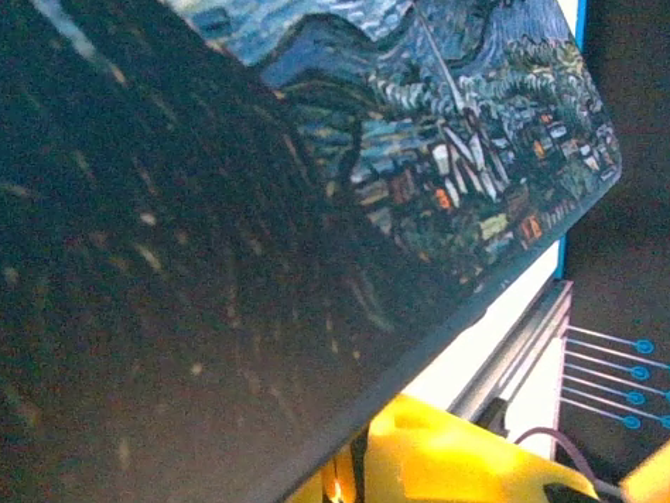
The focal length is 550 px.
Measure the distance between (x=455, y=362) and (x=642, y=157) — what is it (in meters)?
0.32

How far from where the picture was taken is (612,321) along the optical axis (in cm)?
64.1

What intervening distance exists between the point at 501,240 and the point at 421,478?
34 mm

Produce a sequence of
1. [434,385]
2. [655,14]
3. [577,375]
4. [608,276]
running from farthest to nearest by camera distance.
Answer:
[577,375]
[608,276]
[655,14]
[434,385]

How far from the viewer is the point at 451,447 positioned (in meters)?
0.07

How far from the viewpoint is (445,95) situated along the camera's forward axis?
79 mm

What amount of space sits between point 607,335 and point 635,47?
12.89 inches

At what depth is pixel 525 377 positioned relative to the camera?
0.57 m

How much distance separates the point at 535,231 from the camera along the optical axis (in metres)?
0.09

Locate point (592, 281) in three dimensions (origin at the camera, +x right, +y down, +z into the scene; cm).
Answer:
(29.9, 3.5, 63.7)

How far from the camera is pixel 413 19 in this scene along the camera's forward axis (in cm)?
7.8

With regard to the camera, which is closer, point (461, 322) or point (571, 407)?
point (461, 322)

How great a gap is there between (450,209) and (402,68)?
0.02 meters

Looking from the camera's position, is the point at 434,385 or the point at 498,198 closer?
the point at 498,198

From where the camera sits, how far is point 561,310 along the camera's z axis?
2.093 feet

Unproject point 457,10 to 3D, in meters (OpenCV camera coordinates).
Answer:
(0.020, -0.039, 0.087)

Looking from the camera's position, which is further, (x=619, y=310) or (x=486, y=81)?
(x=619, y=310)

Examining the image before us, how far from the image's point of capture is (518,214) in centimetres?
8.5

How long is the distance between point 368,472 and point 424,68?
0.178 ft

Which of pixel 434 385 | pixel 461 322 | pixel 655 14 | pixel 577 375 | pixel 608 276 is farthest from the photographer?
pixel 577 375

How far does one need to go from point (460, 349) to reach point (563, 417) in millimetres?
412

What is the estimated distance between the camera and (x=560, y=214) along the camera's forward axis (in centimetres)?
9.5

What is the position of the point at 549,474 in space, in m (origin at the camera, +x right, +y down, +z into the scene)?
(0.025, 0.026, 0.066)
